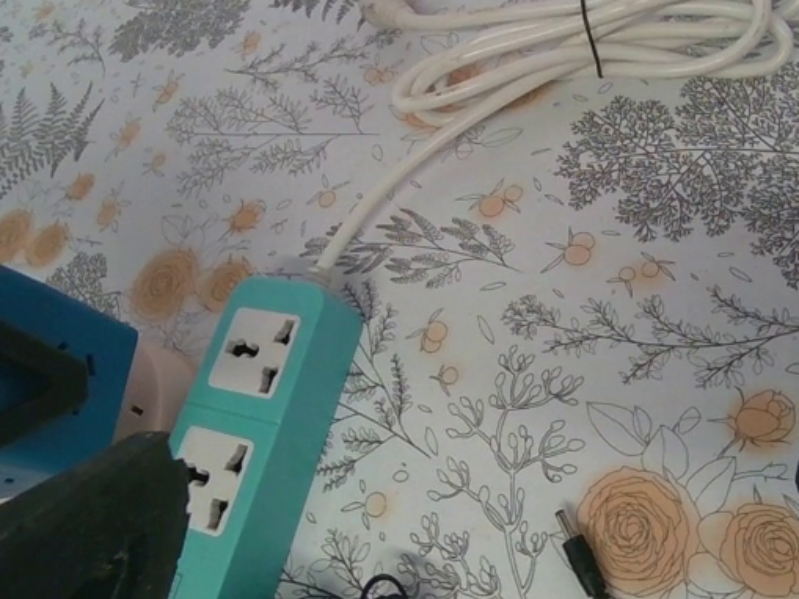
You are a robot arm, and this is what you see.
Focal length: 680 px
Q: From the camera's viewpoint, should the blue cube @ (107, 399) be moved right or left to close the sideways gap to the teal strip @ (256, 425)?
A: right
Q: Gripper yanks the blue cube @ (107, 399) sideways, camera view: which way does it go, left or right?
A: right
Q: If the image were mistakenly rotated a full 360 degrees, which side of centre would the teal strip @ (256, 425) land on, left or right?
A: left
